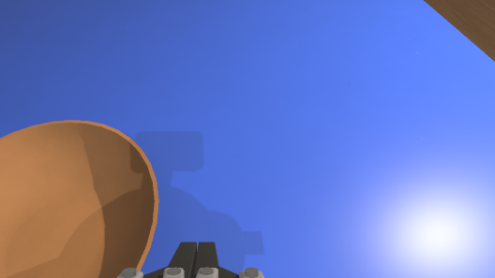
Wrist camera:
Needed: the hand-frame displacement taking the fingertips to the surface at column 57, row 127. left: 5.1 inches, then up: 2.2 inches, then forward: 5.2 inches
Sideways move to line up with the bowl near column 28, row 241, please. left: 5.6 inches
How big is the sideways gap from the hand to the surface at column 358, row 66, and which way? right: 6.5 inches
